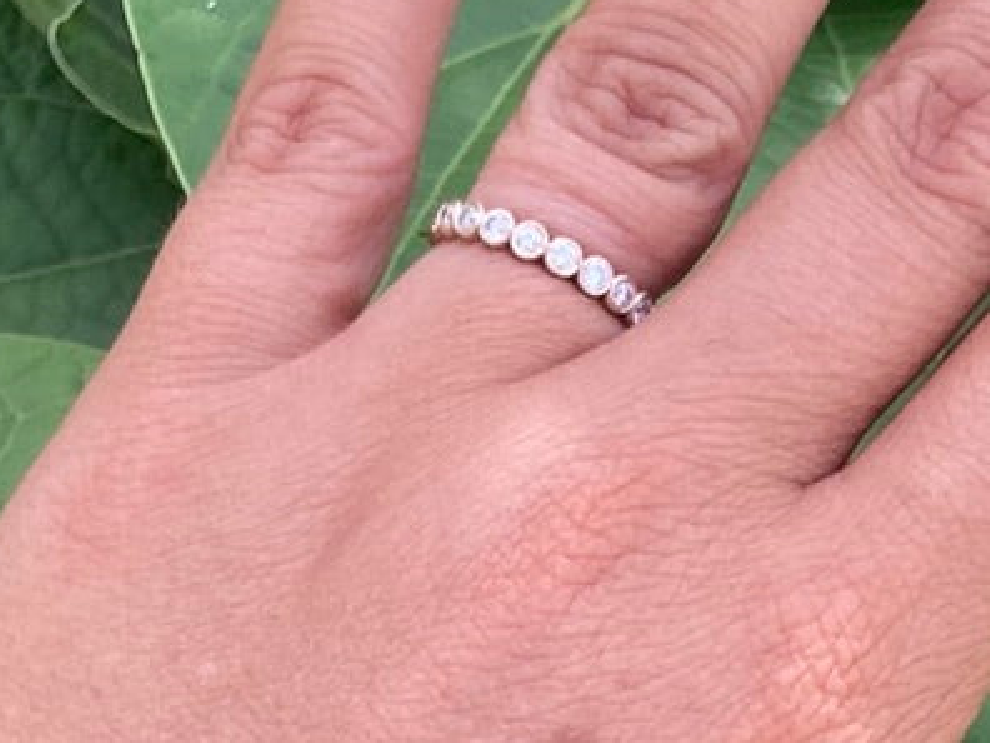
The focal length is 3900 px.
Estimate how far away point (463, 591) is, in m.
0.31
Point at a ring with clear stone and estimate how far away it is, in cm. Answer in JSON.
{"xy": [541, 251], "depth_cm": 32.4}
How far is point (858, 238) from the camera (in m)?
0.32
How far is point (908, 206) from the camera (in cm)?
31.8
